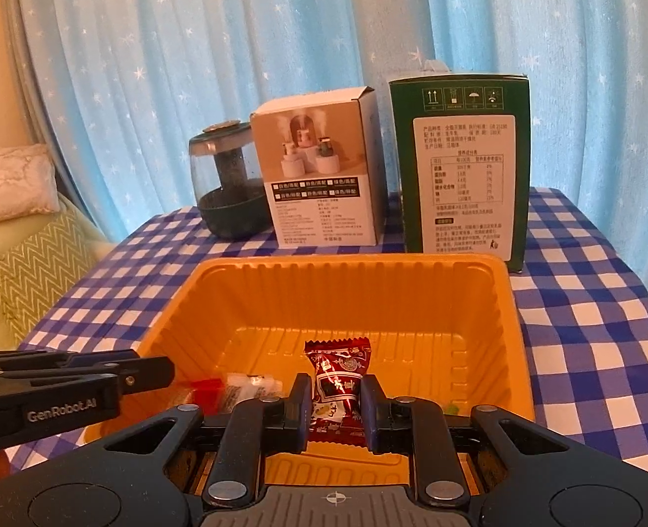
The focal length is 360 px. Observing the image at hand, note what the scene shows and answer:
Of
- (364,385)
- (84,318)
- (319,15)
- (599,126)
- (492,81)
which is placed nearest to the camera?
(364,385)

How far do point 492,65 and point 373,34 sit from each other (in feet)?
0.664

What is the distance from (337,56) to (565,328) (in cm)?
62.6

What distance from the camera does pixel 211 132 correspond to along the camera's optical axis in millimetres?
491

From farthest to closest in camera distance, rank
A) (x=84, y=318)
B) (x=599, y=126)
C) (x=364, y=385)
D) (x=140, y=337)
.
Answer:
(x=599, y=126), (x=84, y=318), (x=140, y=337), (x=364, y=385)

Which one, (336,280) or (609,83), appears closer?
(336,280)

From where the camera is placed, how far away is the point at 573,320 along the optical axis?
0.914ft

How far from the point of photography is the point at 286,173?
43.8cm

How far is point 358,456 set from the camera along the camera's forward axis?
214mm

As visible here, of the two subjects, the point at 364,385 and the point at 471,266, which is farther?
the point at 471,266

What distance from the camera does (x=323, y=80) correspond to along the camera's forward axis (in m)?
0.680

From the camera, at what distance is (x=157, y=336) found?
27.2 cm

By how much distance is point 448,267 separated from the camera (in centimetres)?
27.8

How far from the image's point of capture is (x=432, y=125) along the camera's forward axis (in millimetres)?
298

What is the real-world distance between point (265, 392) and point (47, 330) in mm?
386

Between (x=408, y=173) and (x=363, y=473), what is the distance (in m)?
0.250

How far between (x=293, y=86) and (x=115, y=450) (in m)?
0.729

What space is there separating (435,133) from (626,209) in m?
0.508

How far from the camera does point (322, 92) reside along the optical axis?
17.21 inches

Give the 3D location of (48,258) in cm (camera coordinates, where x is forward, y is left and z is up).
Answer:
(95.5, 88.6, 3.6)

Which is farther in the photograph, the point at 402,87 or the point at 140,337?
the point at 140,337

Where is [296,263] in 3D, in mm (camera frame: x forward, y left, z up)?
(315, 23, 0)

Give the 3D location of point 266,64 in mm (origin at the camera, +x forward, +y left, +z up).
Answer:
(658, 116, 398)
